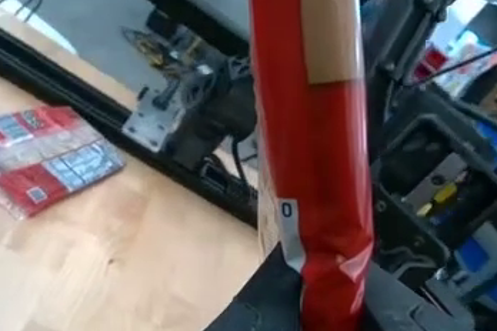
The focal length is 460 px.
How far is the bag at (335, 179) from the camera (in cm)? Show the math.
Physical span ≈ 1.6 cm
Edges: (271, 184), (371, 177)
Span in pixels = √((371 - 271)² + (184 - 177)²) = 100 px
Distance = focal length · physical span / span in pixels = 460 · 1.6 / 100 = 7.4 cm
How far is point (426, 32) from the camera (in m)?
0.366
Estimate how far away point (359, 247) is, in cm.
7.5
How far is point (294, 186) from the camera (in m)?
0.075
